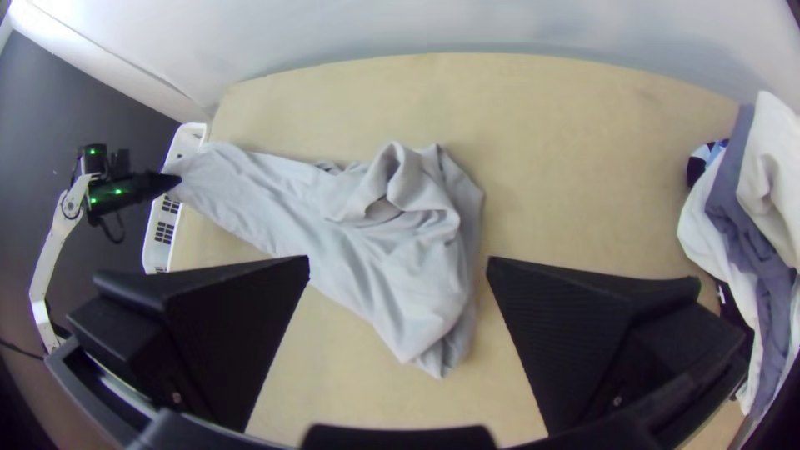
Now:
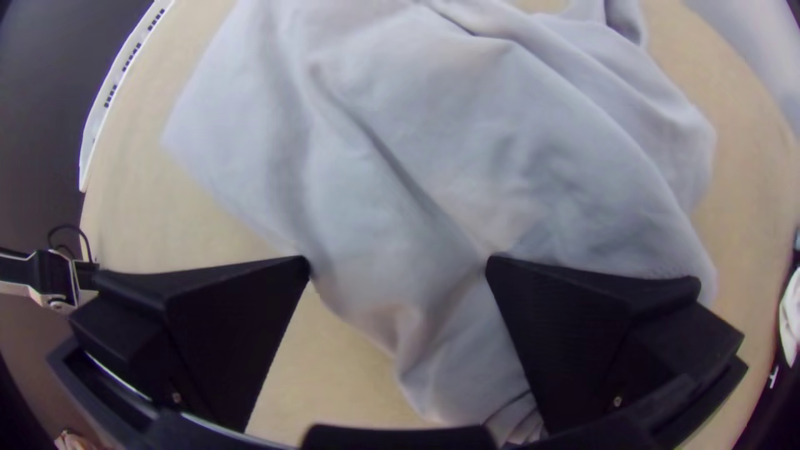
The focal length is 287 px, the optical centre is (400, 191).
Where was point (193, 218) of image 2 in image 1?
hidden
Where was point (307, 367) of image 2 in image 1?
[347, 349]
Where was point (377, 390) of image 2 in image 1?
[378, 349]
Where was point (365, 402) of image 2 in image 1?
[375, 357]
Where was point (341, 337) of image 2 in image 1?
[357, 327]
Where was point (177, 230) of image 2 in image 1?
hidden
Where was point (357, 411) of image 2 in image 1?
[373, 364]
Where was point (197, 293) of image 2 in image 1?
on the gripper
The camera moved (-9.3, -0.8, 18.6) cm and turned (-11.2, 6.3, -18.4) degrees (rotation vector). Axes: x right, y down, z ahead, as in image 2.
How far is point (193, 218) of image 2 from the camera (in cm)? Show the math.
Match in image 1: hidden, so can't triangulate
Depth by eye ≈ 18.5 cm
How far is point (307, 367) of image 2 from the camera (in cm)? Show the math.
Match in image 1: (347, 349)
Lens distortion: too large to triangulate
Depth by eye ≈ 14.1 cm
